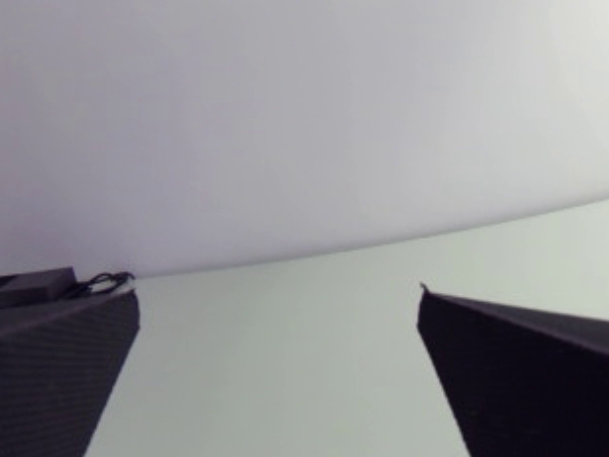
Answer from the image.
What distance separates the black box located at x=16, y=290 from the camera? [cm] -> 67.9 centimetres or so.
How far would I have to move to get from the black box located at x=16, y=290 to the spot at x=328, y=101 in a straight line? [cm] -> I get 64.9 centimetres.
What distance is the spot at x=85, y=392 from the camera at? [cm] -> The depth is 8.0 centimetres.
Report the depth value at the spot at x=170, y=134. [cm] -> That's 75.8 centimetres.
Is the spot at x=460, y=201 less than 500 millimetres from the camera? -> No
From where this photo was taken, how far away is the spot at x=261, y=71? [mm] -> About 723 millimetres from the camera.
